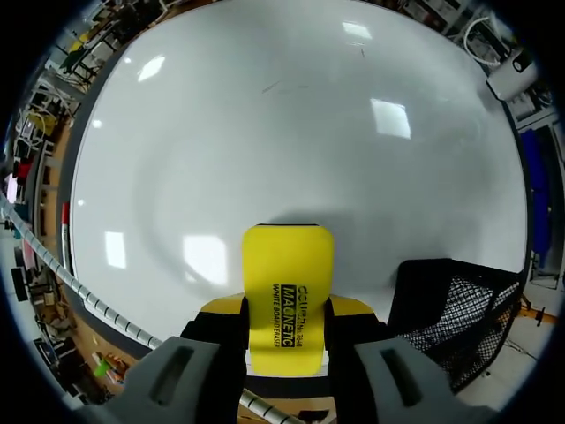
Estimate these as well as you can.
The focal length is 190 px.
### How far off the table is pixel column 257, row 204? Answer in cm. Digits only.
0.0

